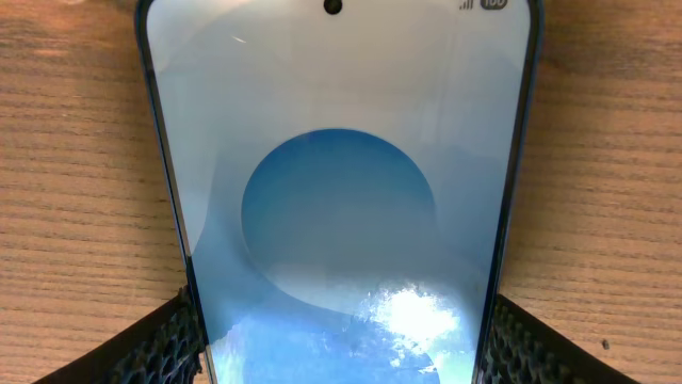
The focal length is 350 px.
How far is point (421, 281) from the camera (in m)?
0.083
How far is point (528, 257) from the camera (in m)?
0.089
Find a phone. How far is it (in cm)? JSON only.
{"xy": [339, 106], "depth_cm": 7.0}
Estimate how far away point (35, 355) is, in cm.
10.6
